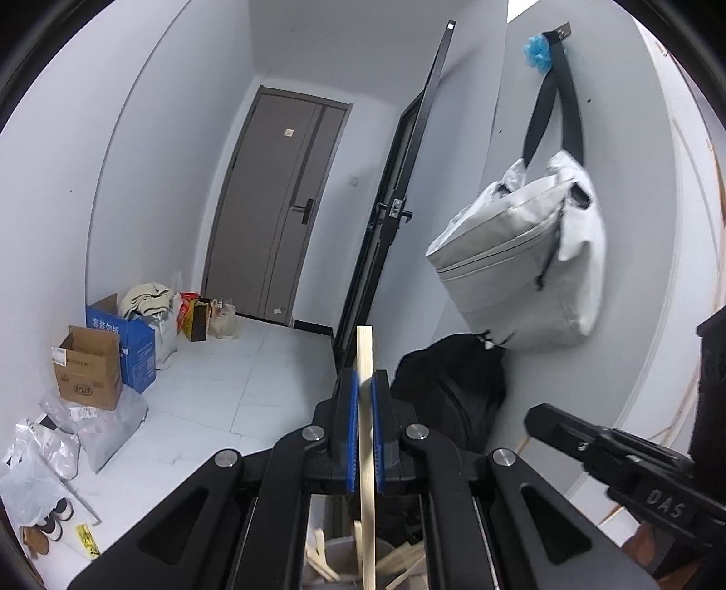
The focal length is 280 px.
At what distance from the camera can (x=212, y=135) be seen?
60.14 inches

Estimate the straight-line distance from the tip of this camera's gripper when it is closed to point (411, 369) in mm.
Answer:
374

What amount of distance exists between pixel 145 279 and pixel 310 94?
1973 mm

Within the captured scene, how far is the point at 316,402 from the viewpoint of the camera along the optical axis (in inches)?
56.91

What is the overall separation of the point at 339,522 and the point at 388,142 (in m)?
2.566

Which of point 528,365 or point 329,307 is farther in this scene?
point 329,307

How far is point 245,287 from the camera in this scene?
2298 mm

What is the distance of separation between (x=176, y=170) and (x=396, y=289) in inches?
58.01

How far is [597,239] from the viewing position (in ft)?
0.755

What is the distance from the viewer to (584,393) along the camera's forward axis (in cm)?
27.2

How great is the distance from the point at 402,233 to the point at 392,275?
0.646 feet

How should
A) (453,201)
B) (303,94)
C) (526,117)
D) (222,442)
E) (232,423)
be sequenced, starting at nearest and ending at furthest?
(526,117) < (453,201) < (222,442) < (232,423) < (303,94)

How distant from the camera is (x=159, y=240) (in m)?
1.342

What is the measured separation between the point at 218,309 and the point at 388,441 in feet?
6.465

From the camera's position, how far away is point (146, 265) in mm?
1249

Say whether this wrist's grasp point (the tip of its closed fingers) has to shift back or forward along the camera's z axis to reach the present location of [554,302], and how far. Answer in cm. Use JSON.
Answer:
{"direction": "forward", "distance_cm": 14.3}

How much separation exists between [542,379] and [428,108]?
1000mm

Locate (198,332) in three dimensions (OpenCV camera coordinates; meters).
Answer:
(-1.076, 0.148, 1.611)

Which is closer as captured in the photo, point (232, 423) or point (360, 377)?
point (360, 377)

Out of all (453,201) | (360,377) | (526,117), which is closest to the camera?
(360,377)

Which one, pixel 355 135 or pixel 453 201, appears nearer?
pixel 453 201

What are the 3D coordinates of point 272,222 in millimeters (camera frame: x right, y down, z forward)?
(-751, -737, 2175)

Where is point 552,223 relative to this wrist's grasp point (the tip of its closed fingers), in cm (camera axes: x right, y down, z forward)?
(18.3, -11.7, 8.3)

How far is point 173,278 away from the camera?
1.682 metres

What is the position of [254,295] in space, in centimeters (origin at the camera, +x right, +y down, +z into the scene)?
(-94.4, -13.3, 233.2)

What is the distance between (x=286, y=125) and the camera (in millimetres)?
1935

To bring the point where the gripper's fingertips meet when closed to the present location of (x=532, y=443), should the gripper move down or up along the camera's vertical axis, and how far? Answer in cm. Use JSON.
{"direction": "down", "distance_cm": 16.7}
